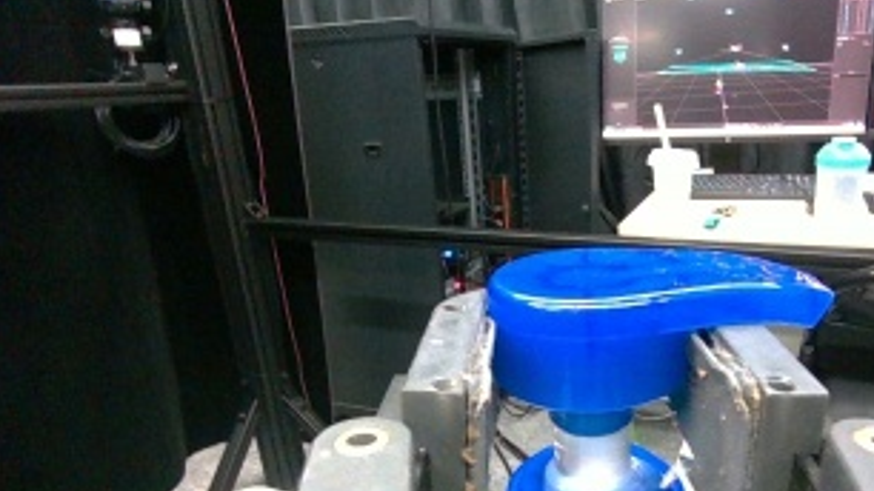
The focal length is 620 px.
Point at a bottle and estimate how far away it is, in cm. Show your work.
Location: (844, 158)
Edge pixels: (839, 216), (843, 137)
Size in pixels = sqrt((843 - 839)**2 + (216 - 137)**2) = 79 px
Actual size ~ 13.9 cm
Distance from the camera = focal length * actual size / size in pixels = 620 * 13.9 / 79 = 109.1 cm
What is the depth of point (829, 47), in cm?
134.9
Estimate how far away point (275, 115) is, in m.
1.339
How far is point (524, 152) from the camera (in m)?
1.977
